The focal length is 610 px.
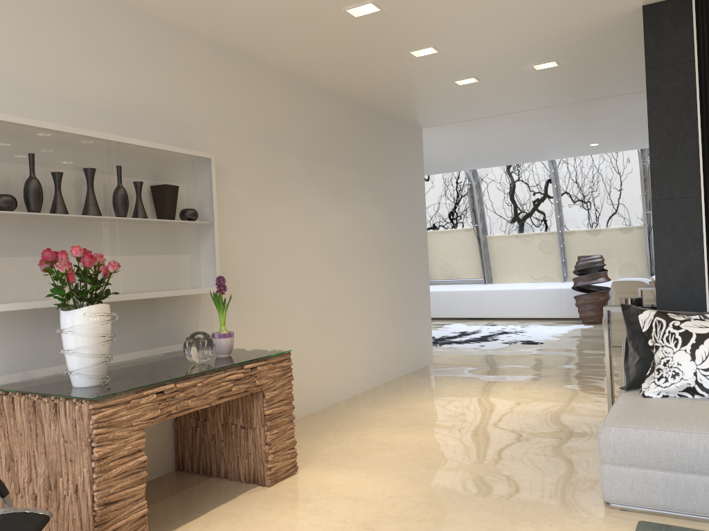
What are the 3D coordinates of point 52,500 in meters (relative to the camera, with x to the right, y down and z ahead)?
(-1.31, 1.02, 2.66)

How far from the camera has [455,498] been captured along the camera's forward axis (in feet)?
10.6

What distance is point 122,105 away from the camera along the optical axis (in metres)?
3.67

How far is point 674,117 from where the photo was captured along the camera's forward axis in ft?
13.2

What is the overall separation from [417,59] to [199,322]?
2720mm

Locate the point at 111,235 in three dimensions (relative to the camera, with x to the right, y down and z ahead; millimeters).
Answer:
(-1330, -165, 3364)

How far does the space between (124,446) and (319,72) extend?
360 centimetres

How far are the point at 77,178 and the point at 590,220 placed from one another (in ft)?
34.1

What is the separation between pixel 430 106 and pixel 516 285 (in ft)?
21.9

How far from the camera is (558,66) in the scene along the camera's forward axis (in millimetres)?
5357

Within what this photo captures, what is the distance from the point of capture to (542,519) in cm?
292

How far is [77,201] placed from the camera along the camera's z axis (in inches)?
126

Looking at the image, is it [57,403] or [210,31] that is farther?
[210,31]

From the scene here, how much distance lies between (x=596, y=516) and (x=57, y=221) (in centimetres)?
301

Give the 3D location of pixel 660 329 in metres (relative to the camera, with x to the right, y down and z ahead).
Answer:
(1.73, 0.36, 3.47)

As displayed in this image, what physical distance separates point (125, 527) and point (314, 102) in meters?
3.90

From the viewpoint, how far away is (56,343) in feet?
10.6

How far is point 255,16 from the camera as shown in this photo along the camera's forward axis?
4.00 metres

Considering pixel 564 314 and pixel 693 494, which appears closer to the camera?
pixel 693 494

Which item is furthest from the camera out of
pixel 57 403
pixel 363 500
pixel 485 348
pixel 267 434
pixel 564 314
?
pixel 564 314

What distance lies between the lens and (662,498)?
2.86 meters

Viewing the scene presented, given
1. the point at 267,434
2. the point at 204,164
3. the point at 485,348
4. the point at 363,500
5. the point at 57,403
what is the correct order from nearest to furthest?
the point at 57,403
the point at 363,500
the point at 267,434
the point at 204,164
the point at 485,348

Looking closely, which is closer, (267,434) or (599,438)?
(599,438)
